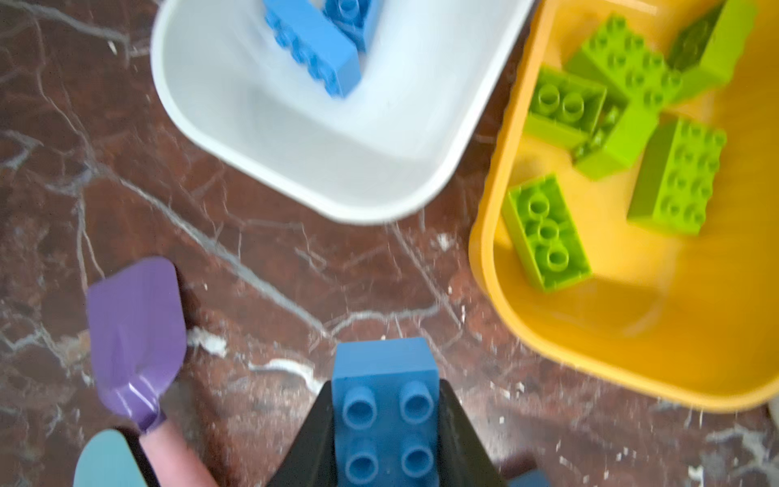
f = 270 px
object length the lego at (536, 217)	2.5 in
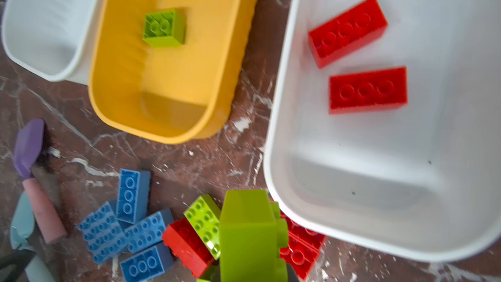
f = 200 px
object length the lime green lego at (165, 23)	2.2 in
